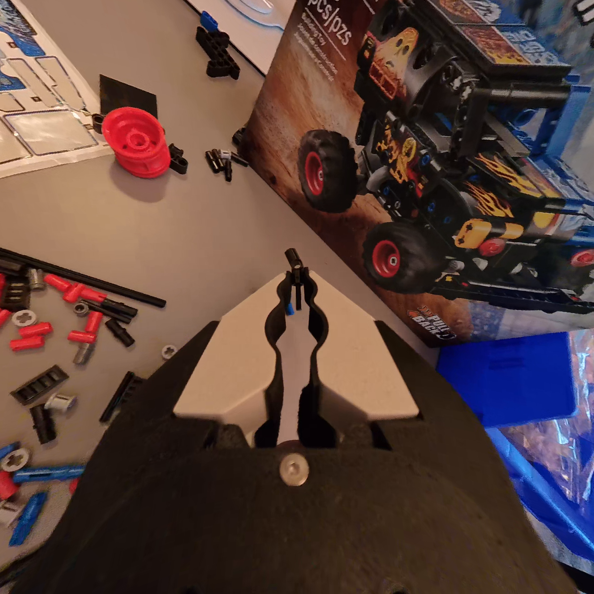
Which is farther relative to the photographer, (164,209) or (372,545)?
(164,209)

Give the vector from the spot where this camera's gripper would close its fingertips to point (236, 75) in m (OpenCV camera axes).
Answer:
(-0.055, -0.184, 0.072)

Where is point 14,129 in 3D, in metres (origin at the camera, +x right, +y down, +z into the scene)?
(-0.150, -0.089, 0.133)

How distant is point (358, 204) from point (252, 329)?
0.136 m

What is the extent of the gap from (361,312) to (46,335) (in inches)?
5.67

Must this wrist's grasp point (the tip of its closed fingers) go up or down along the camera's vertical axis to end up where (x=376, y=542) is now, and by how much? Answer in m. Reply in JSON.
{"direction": "down", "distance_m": 0.055}

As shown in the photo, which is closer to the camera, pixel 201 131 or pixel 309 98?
pixel 309 98

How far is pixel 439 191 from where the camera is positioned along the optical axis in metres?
0.150

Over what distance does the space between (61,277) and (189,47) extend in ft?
0.725

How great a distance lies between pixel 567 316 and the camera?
0.165 metres

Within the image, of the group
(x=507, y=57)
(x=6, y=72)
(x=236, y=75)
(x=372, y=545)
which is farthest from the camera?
(x=236, y=75)

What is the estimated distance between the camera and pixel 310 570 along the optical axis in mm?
38

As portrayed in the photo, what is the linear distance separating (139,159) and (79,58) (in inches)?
3.66

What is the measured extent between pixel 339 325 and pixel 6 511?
0.468 ft

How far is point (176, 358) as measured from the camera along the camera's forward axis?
0.256 feet

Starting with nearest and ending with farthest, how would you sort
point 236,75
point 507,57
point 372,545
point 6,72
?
point 372,545, point 507,57, point 6,72, point 236,75

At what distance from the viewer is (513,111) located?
0.370 feet

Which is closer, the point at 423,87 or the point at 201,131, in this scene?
the point at 423,87

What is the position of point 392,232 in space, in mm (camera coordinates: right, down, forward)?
(71, -48, 184)

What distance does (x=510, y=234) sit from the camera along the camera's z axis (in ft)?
0.483

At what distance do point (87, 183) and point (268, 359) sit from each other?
15.5cm

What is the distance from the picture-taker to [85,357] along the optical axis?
4.67 inches

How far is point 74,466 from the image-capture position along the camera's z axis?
10.7 centimetres

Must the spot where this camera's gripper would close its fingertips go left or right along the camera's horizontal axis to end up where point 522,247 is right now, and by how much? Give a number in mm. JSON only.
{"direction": "right", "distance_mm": 134}

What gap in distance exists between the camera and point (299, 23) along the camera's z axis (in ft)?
0.423

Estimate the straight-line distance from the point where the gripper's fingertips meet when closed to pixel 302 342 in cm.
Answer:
5.8

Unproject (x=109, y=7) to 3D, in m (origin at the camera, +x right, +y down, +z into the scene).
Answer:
(-0.138, -0.213, 0.183)
